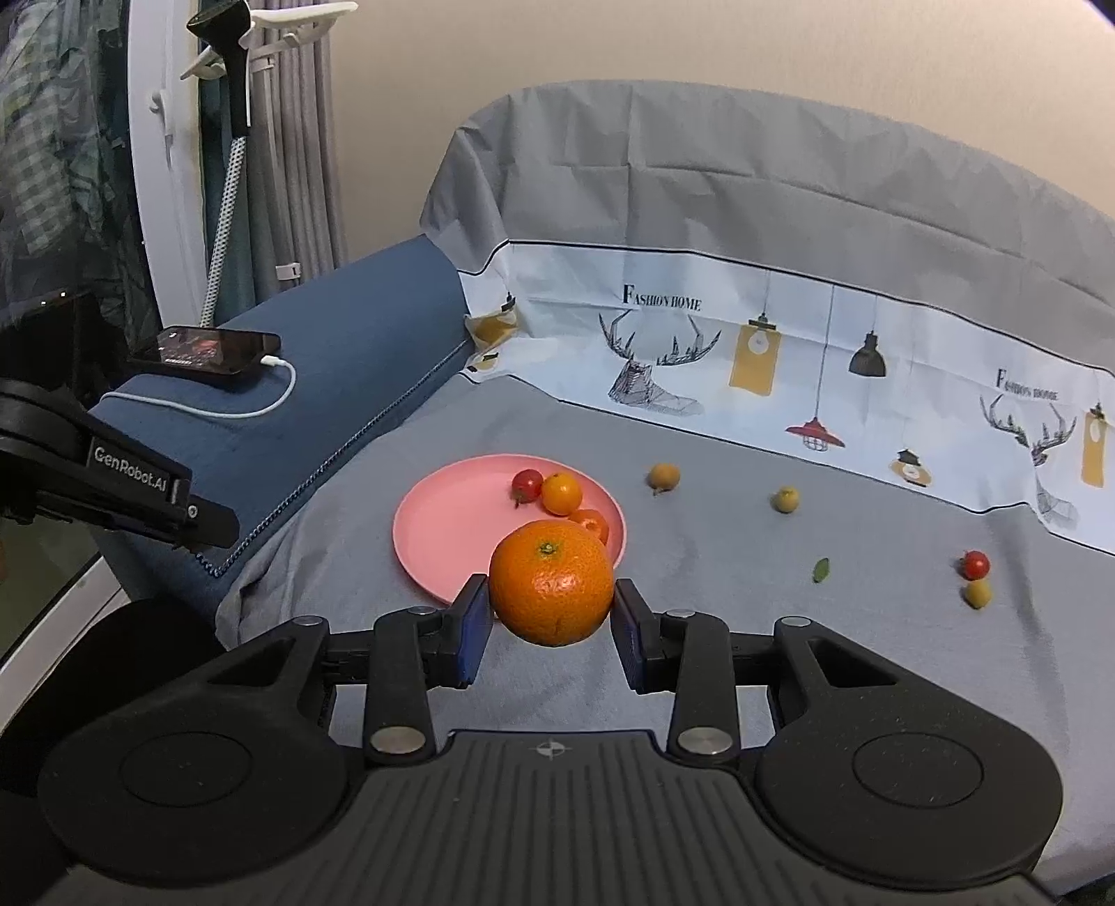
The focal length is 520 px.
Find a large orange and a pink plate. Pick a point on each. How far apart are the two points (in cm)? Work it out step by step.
Large orange: at (551, 571), depth ≈ 12.5 cm
Pink plate: at (451, 520), depth ≈ 47.0 cm
Gap across the image ≈ 9.6 cm
Depth gap = 47.0 − 12.5 = 34.5 cm
Straight-line distance = √(gap across the image² + depth gap²) = √(9.6² + 34.5²) = 35.8 cm
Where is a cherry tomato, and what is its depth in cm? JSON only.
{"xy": [528, 482], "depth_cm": 49.1}
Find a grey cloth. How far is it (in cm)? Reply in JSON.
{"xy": [710, 546], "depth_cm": 46.1}
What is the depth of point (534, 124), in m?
0.67
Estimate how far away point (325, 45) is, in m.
0.78
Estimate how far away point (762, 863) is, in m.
0.04
